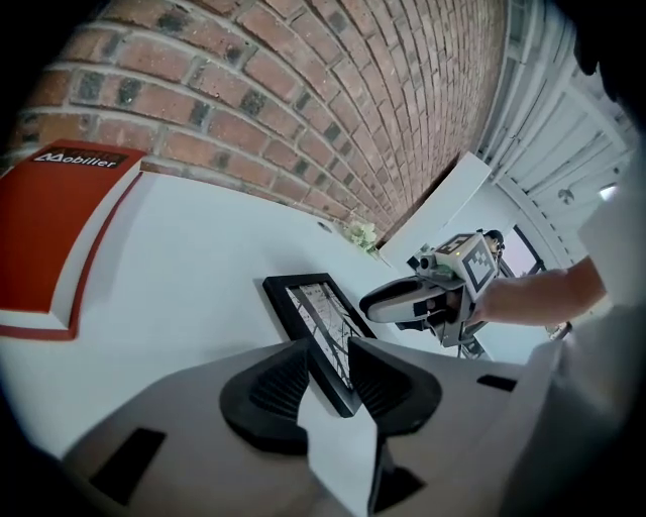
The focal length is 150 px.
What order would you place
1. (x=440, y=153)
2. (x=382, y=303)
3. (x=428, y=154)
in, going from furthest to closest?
1. (x=440, y=153)
2. (x=428, y=154)
3. (x=382, y=303)

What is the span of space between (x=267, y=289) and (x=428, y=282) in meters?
0.212

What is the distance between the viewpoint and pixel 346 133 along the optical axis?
1.104ft

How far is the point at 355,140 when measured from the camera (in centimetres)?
37.1

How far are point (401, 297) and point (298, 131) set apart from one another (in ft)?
1.213

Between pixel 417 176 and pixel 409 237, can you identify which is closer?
pixel 417 176

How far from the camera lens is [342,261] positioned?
37.9 centimetres

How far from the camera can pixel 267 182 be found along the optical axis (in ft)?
1.060

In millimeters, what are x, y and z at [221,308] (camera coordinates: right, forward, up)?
(-90, 114, -42)

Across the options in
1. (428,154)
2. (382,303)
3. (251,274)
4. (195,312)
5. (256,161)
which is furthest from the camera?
(428,154)

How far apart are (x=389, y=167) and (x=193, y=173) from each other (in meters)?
0.671

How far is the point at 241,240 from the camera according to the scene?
194mm

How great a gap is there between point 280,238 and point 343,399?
24.6 centimetres

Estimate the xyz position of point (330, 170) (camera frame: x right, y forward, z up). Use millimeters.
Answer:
(16, 410, 263)

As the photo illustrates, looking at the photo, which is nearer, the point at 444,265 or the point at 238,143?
the point at 444,265

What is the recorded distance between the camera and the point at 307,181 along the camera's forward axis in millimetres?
393

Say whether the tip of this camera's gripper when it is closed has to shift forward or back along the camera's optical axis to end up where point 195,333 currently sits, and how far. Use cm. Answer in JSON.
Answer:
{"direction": "back", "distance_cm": 2.5}

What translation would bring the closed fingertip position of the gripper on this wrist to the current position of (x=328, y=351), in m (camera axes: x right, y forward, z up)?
(-0.005, 0.029, -0.039)

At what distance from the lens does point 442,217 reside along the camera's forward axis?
1.033 metres

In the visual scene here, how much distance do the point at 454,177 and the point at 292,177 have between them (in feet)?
4.548

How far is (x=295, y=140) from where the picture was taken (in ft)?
0.925

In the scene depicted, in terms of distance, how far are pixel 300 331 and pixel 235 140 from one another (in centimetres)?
32.4

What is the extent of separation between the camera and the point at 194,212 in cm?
16.5

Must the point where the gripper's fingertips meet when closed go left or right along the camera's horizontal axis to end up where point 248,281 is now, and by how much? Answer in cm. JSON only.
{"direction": "left", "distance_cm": 9.2}

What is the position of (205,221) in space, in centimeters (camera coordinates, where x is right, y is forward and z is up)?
(-16.0, 17.0, 5.1)

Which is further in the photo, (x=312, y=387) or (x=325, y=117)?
(x=325, y=117)

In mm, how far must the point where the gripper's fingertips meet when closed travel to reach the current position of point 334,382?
55
